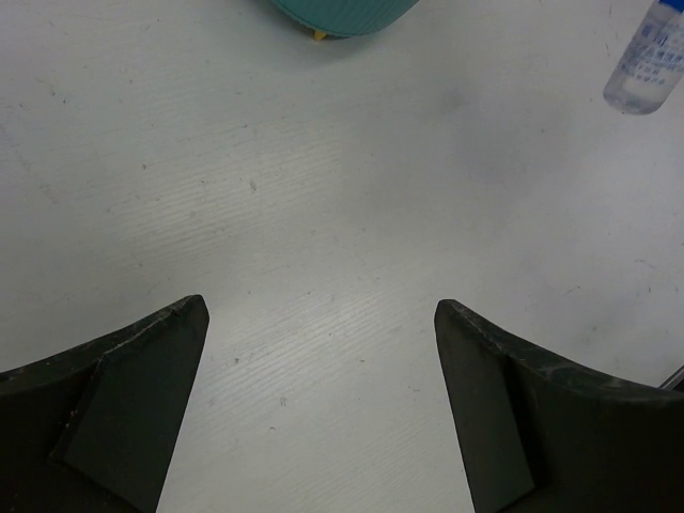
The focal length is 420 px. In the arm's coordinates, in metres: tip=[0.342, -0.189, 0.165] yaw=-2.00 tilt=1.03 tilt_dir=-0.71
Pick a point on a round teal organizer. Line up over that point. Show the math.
Round teal organizer: at (345, 18)
Spot straight below the gripper: (236, 301)
Error right in the image ≈ 0.056 m
Error up in the image ≈ 0.184 m
Image right, in the arm's axes = (cos(yaw), sin(yaw)) = (cos(-2.00), sin(-2.00)) = (-0.416, -0.909)
Image up, in the arm's axes = (-sin(yaw), cos(yaw)) = (0.909, -0.416)
Move = error right × image right + error up × image up = 0.056 × (-0.416, -0.909) + 0.184 × (0.909, -0.416) = (0.144, -0.127) m
Goal = tip + move = (0.342, -0.189) + (0.144, -0.127) = (0.486, -0.316) m
Length of the move = √(0.144² + (-0.127)²) = 0.192 m
Lined up to begin with (within 0.02 m)? 0.192 ≥ 0.02, so no
